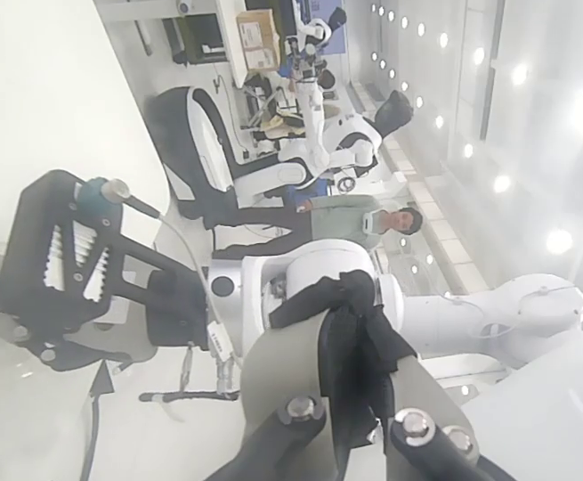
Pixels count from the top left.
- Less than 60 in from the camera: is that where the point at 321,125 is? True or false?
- False.
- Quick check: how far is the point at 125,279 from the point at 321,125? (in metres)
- It comes to 2.388 m.
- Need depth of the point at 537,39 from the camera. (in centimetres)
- 479.1 cm, roughly.
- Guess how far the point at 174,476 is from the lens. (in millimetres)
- The depth is 1805 mm.
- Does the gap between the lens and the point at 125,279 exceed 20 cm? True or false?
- True.
